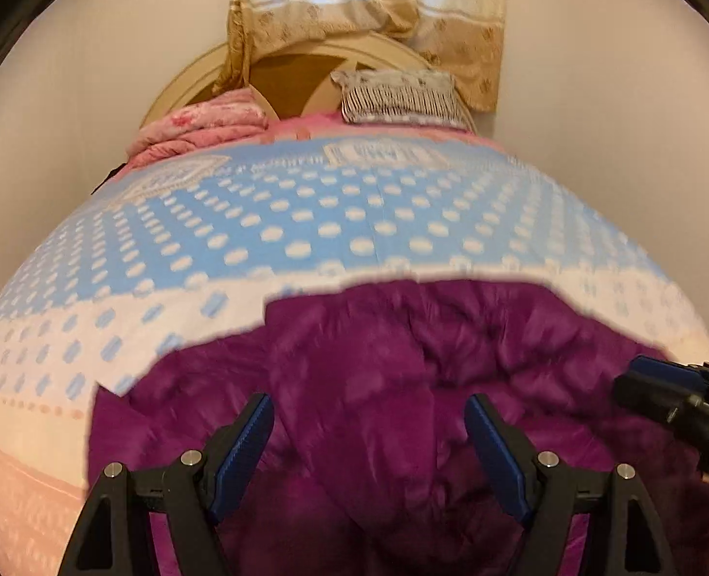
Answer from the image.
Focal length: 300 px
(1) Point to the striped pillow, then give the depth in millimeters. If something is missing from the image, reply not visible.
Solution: (399, 98), 1082 millimetres
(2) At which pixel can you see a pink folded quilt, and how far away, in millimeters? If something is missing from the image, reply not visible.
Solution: (204, 122), 860 millimetres
